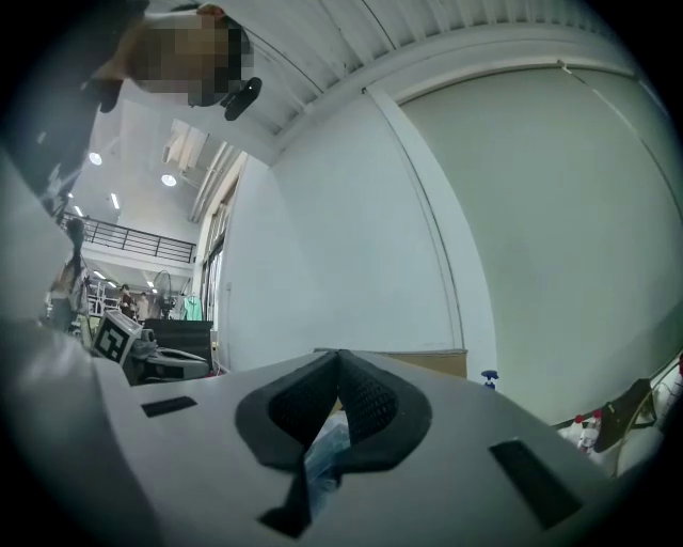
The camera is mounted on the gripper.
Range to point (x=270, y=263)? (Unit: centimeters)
108.8
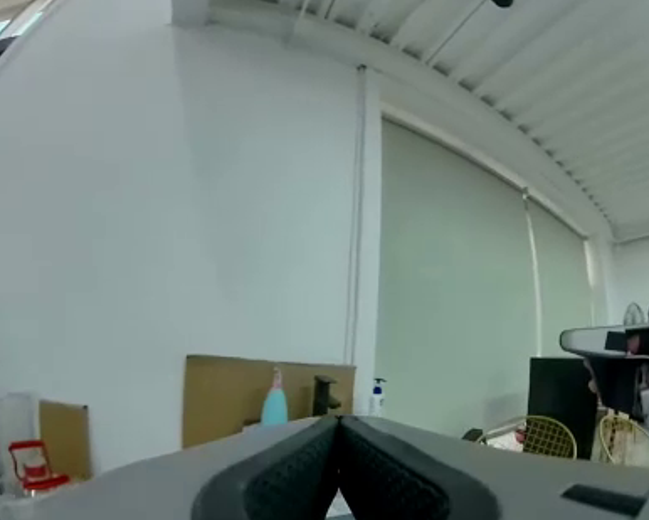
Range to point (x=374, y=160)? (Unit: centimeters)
121.1
